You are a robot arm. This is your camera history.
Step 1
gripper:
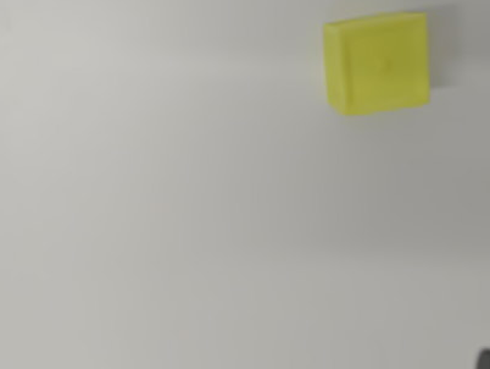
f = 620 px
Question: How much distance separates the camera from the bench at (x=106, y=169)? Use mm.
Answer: ~447 mm.

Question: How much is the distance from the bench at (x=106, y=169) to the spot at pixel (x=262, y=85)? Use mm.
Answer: ~128 mm.

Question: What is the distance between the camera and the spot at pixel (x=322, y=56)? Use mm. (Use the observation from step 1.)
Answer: ~429 mm.

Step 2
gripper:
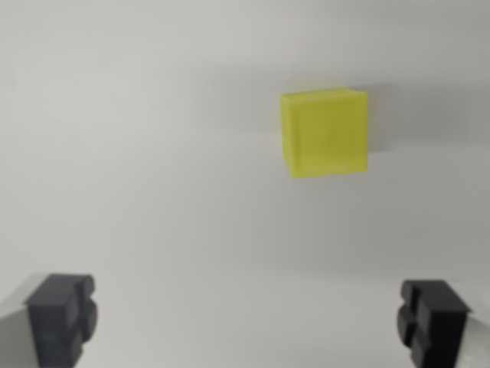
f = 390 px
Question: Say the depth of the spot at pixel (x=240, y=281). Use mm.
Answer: ~361 mm.

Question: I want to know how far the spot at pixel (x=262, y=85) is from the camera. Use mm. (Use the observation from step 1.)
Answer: ~433 mm.

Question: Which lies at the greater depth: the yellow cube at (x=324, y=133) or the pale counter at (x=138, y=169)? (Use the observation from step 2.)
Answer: The pale counter.

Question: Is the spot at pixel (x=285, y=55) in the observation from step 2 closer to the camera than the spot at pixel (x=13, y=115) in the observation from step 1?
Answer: Yes.

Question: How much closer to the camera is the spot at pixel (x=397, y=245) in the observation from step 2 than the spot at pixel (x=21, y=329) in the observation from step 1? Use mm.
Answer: 129 mm.

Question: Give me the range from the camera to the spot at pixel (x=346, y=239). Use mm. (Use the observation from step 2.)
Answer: ~349 mm.

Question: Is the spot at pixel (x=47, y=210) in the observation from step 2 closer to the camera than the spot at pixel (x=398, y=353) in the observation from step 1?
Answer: Yes.

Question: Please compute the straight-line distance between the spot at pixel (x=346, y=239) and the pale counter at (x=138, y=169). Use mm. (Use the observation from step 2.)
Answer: ~193 mm.

